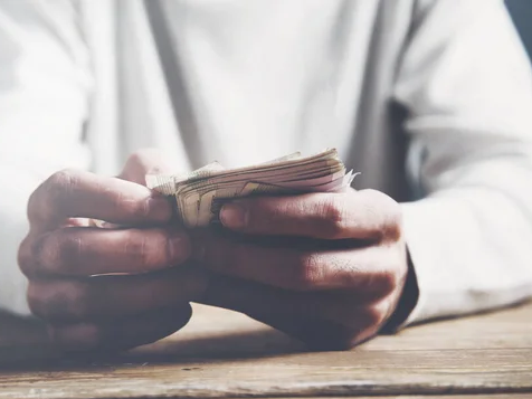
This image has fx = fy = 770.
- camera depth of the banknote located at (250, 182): 36.2 cm
